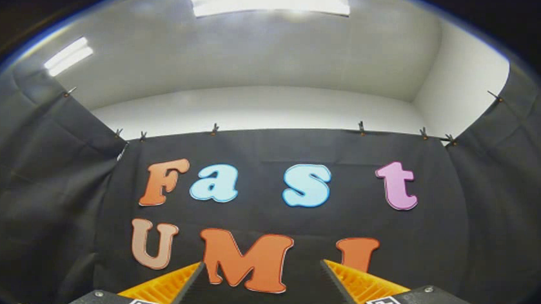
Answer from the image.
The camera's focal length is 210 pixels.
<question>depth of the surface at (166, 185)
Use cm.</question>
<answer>99.6 centimetres.</answer>
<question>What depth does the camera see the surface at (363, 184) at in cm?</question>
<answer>84.9 centimetres.</answer>
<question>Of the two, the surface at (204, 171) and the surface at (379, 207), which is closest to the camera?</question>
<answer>The surface at (379, 207).</answer>
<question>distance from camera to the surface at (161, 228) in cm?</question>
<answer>83.7 centimetres.</answer>
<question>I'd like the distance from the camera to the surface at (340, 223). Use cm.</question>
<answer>75.3 centimetres.</answer>
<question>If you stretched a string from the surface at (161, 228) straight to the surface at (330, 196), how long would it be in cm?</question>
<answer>79.3 centimetres.</answer>
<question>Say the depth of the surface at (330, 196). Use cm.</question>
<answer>83.2 centimetres.</answer>
